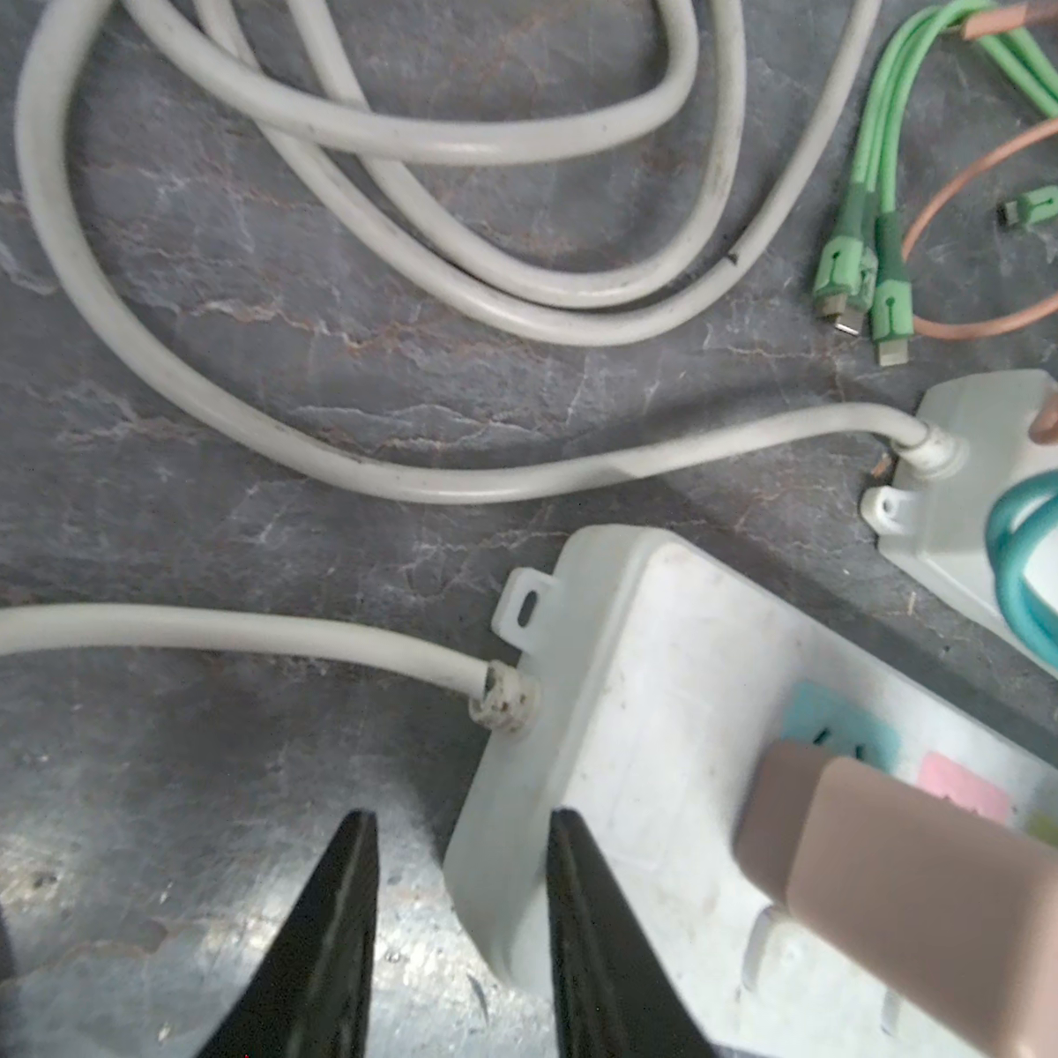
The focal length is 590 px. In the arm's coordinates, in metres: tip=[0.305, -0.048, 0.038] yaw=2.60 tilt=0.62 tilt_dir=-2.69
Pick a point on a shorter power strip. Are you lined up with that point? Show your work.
Shorter power strip: pixel (925, 516)
Spot straight below the gripper: (406, 783)
Gap right in the picture ≈ 0.137 m
Gap up in the picture ≈ 0.051 m
Picture right, in the arm's axes = (cos(yaw), sin(yaw)) = (cos(2.60), sin(2.60)) = (-0.857, 0.516)
Picture up, in the arm's axes = (-sin(yaw), cos(yaw)) = (-0.516, -0.857)
Move = gap right × picture right + gap up × picture up = 0.137 × (-0.857, 0.516) + 0.051 × (-0.516, -0.857) = (-0.144, 0.027) m
Target = tip + move = (0.305, -0.048) + (-0.144, 0.027) = (0.161, -0.021) m
Distance to move = √((-0.144)² + 0.027²) = 0.147 m
Lined up (within 0.02 m)? 0.147 ≥ 0.02, so no
